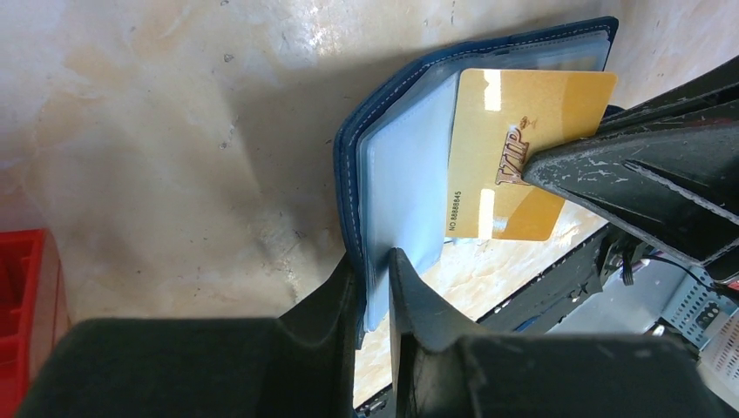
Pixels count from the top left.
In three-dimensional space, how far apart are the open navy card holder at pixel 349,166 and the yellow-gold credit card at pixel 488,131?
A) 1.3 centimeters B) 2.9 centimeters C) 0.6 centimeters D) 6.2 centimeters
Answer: D)
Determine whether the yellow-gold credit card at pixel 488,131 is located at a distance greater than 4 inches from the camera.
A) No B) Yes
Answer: B)
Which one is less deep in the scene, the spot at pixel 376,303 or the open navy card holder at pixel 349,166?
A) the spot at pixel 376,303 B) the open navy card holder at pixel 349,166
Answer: B)
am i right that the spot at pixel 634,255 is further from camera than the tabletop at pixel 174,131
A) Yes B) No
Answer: A)
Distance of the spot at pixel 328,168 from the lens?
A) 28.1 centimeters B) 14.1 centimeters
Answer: B)
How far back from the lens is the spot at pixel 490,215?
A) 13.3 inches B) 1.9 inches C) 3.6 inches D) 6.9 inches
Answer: D)
